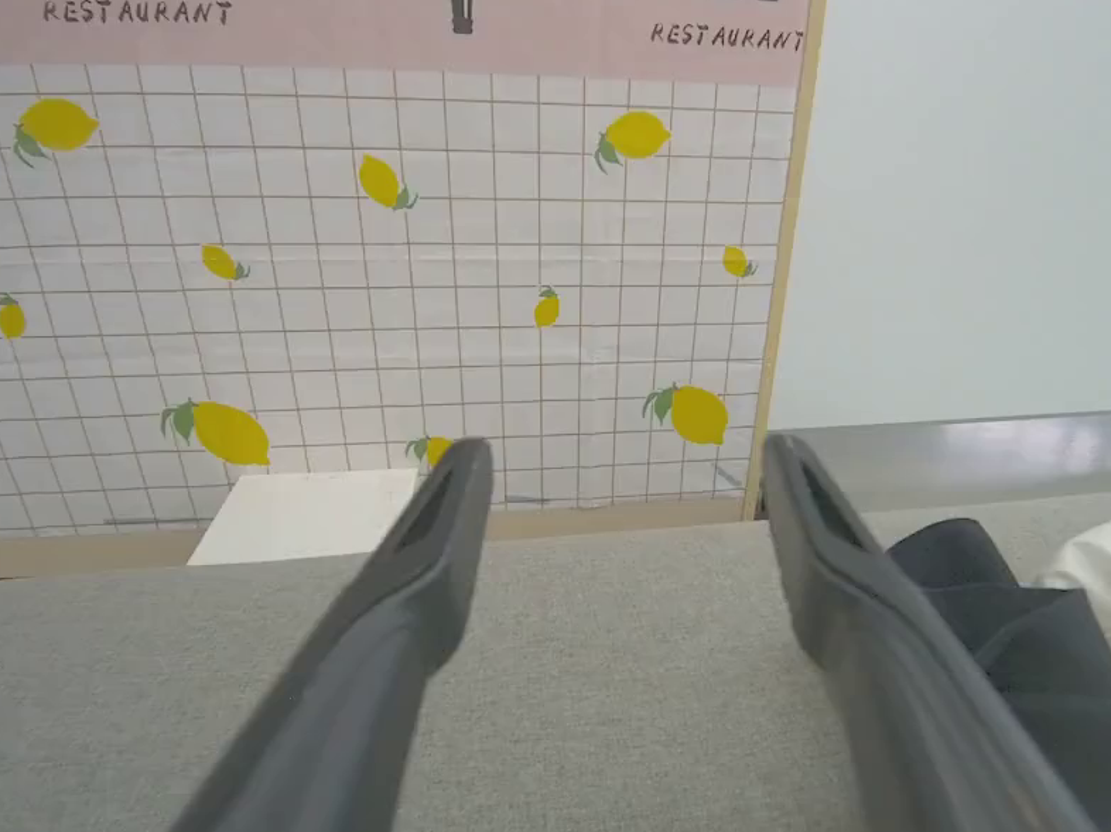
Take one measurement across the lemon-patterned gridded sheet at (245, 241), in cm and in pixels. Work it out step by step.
Physical size ≈ 47.1 cm
Opposite edges: (245, 67), (245, 472)
Size in pixels = 472 - 67 = 405 px
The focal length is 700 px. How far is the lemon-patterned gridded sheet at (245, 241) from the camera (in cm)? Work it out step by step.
Distance from the camera = focal length × physical size / size in pixels = 700 × 47.1 / 405 = 81.4 cm
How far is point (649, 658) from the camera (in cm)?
32.3
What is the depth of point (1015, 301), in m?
1.163
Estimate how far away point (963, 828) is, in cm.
5.9
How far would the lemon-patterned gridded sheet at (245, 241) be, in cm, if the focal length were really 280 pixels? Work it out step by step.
Distance from the camera = focal length × physical size / size in pixels = 280 × 47.1 / 405 = 32.6 cm
